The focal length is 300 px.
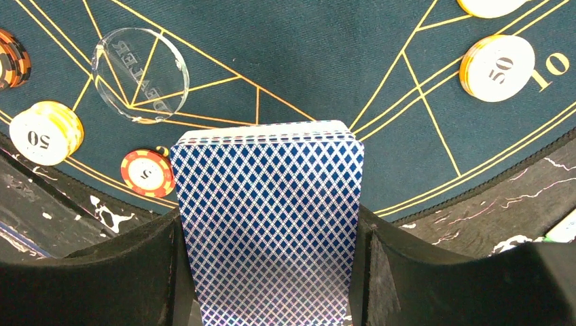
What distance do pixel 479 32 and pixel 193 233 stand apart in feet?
0.686

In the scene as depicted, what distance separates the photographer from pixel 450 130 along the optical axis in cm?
21.5

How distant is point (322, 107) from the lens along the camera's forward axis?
208mm

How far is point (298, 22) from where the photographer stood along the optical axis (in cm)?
18.7

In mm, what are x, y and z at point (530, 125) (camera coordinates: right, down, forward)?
(175, -30, 211)

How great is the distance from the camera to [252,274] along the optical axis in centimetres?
11.3

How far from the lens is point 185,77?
20.3 cm

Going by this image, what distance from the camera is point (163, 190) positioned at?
0.776 ft

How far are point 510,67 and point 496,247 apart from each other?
0.164 m

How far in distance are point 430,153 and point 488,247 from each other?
0.119 m

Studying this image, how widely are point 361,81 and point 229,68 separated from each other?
90 millimetres

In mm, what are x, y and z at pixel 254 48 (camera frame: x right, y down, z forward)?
(-23, -78, 195)

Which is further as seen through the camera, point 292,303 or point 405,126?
point 405,126

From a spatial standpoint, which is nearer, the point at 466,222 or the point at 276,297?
the point at 276,297

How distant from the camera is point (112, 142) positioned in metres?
0.227

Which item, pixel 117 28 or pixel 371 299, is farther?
pixel 117 28

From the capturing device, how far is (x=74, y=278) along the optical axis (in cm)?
5.1
